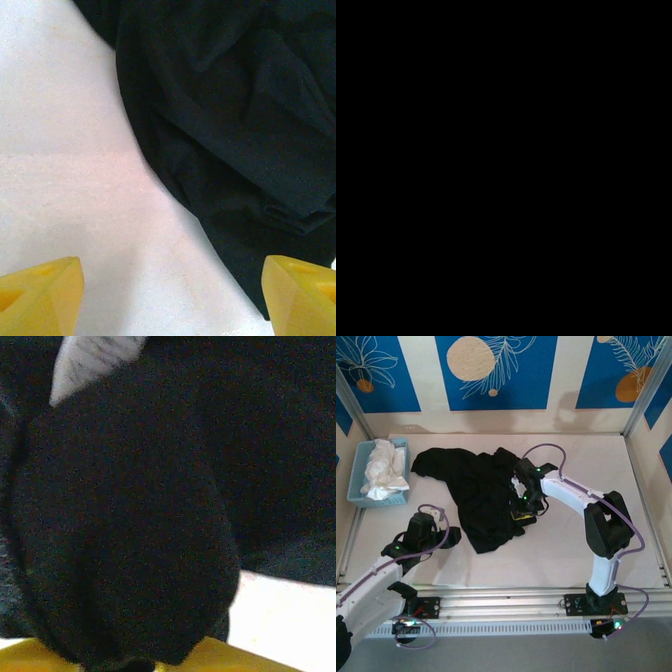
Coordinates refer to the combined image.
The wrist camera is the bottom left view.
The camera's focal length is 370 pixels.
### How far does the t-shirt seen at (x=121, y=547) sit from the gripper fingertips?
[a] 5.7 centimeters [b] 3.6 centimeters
b

